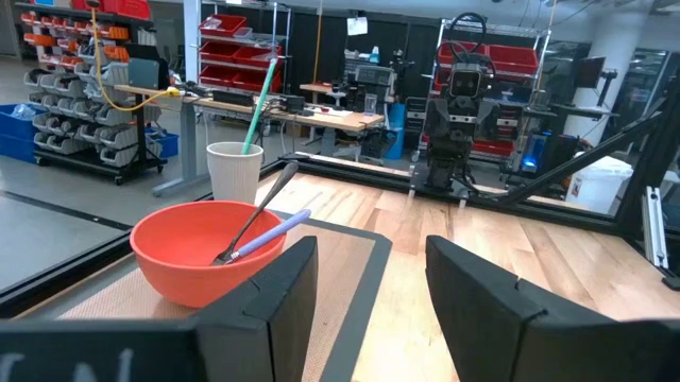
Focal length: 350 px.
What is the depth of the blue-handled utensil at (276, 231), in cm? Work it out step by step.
Physical span ~ 10.3 cm
Edges: (226, 262), (309, 211)
Span in pixels = sqrt((309 - 226)**2 + (262 - 211)**2) = 97 px
Depth = focal length * physical span / span in pixels = 350 * 10.3 / 97 = 37.2 cm
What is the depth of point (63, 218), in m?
2.15
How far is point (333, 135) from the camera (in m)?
2.27
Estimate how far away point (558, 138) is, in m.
3.57
